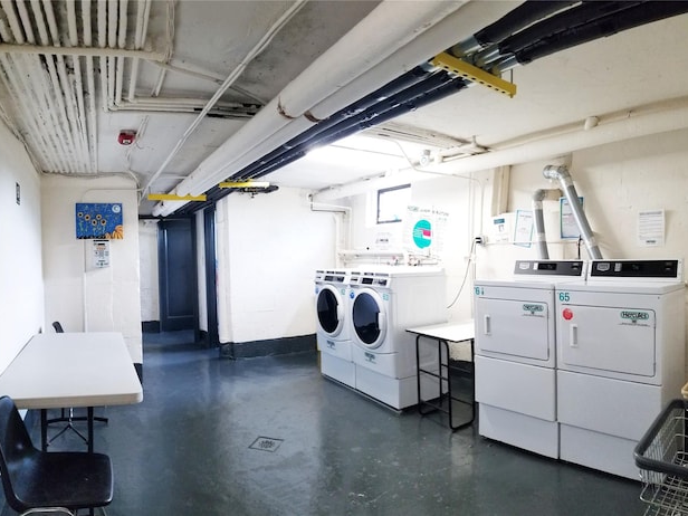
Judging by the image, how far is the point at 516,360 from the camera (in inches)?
118

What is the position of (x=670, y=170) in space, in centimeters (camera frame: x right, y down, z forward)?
(240, -64, 305)

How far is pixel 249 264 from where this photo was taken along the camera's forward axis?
229 inches

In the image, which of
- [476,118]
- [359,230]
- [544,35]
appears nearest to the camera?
[544,35]

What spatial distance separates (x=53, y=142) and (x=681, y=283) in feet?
15.5

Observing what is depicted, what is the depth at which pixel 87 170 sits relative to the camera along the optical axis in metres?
4.44

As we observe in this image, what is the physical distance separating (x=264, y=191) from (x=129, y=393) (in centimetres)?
405

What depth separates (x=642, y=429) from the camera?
2.47 meters

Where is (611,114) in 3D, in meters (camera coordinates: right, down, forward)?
(1.93, -1.04, 3.00)

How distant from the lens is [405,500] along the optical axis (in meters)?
2.44

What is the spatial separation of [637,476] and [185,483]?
279cm

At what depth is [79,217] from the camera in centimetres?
455

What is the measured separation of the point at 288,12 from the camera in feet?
5.18

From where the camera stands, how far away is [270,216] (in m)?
5.99

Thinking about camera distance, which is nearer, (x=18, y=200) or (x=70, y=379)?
(x=70, y=379)

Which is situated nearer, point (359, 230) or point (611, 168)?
point (611, 168)

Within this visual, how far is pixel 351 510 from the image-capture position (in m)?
2.36

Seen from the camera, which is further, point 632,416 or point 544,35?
point 632,416

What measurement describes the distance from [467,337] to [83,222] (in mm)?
4163

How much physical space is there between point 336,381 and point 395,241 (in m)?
1.93

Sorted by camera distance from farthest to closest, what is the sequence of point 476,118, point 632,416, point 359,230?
point 359,230 → point 476,118 → point 632,416

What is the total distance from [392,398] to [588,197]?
2.43 metres

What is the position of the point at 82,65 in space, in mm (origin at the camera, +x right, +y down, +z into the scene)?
(-1279, -941, 2035)
